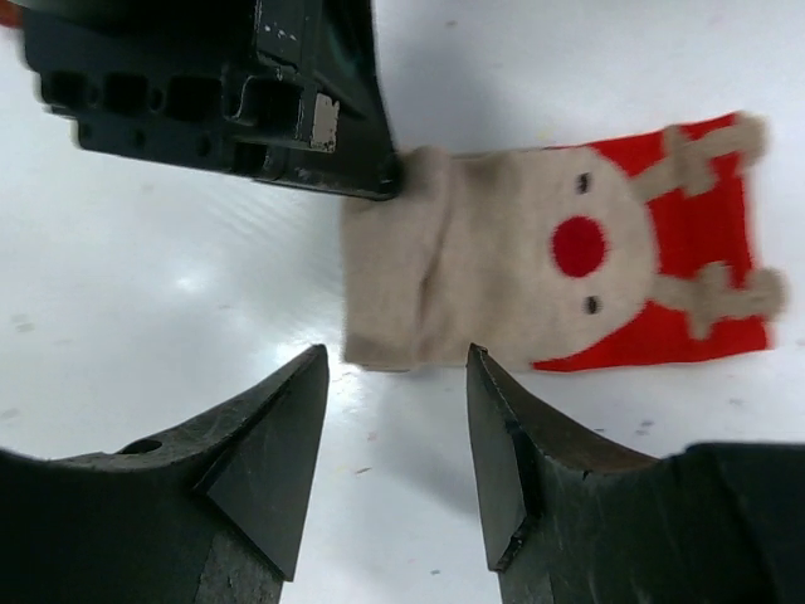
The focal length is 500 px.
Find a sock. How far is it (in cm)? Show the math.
Pixel: (596, 254)
Edge pixels: (345, 279), (746, 234)
Size in the image = √((746 − 345)² + (279 − 234)²) = 404 px
Real size ≈ 13.3 cm
Depth = focal length × real size / size in the image = 500 × 13.3 / 404 = 16.5 cm
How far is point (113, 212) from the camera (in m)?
0.213
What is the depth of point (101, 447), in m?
0.212
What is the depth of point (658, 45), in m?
0.182
